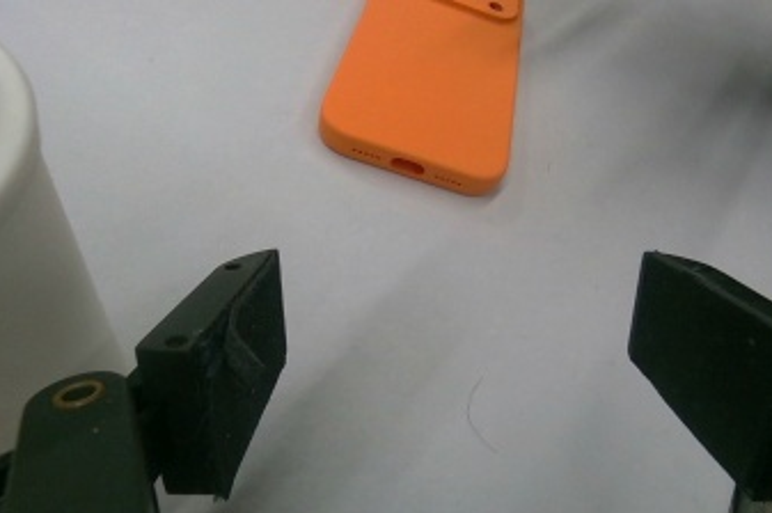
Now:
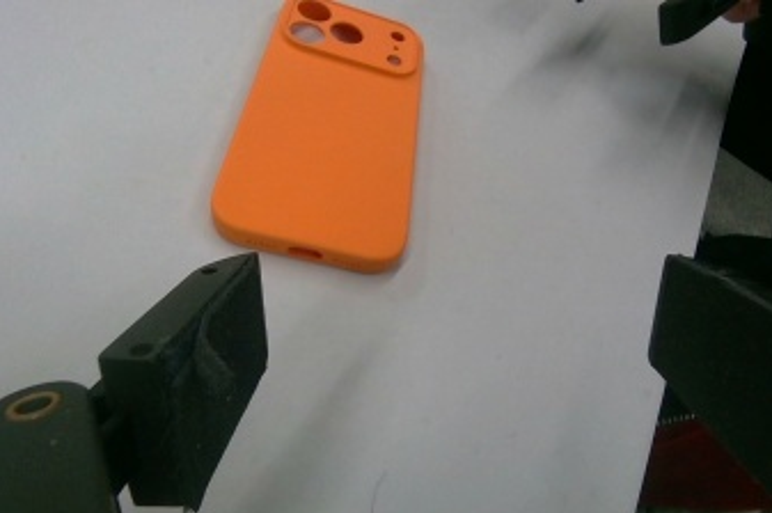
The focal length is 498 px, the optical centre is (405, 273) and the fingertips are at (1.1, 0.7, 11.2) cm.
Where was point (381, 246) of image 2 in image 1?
[483, 165]
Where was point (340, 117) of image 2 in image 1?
[444, 51]
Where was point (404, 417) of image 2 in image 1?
[500, 331]
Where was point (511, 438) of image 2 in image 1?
[610, 367]
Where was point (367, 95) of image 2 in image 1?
[471, 34]
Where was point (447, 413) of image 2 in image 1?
[544, 333]
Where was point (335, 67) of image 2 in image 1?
[440, 8]
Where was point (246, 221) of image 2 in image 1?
[354, 127]
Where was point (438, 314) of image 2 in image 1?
[536, 240]
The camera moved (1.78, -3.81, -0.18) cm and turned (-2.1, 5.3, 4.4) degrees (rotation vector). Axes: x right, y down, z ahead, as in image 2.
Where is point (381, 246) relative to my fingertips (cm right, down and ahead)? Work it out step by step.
Same point in image 1: (483, 165)
Lens distortion: small
Corrected for the turn = (483, 165) rotated by (2.1, -5.3, -4.4) degrees = (428, 143)
Shift in y = 143 - 246 = -103 px
Pixels from centre = 143 - 273 = -130 px
Depth = (focal length · move down - pixels from centre · move ahead) / shift = (498 · (-3.81) - (-130) · (-0.18)) / (-103) = (-1897.38 - 23.4) / (-103) = -1920.78 / (-103) = 18.6 cm
Right of the camera = (x - centre x) · depth / focal length = (381 - 405) · 18.6 / 498 = -0.9 cm
Down from the camera = (y - centre y) · depth / focal length = (246 - 273) · 18.6 / 498 = -1.0 cm
From the fingertips = (right, down, depth) - fingertips = (-0.9, -1.0, 18.6) - (1.1, 0.7, 11.2) = (-2.0, -1.7, 7.4) cm
Between the fingers? no
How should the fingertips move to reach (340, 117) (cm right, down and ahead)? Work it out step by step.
Same point in image 1: (444, 51)
Lens distortion: small
Corrected for the turn = (444, 51) rotated by (2.1, -5.3, -4.4) degrees = (380, 28)
Shift in y = 28 - 117 = -89 px
Pixels from centre = 28 - 273 = -245 px
Depth = (focal length · move down - pixels from centre · move ahead) / shift = (498 · (-3.81) - (-245) · (-0.18)) / (-89) = (-1897.38 - 44.1) / (-89) = -1941.48 / (-89) = 21.8 cm
Right of the camera = (x - centre x) · depth / focal length = (340 - 405) · 21.8 / 498 = -2.8 cm
Down from the camera = (y - centre y) · depth / focal length = (117 - 273) · 21.8 / 498 = -6.8 cm
From the fingertips = (right, down, depth) - fingertips = (-2.8, -6.8, 21.8) - (1.1, 0.7, 11.2) = (-3.9, -7.5, 10.6) cm
Between the fingers? no
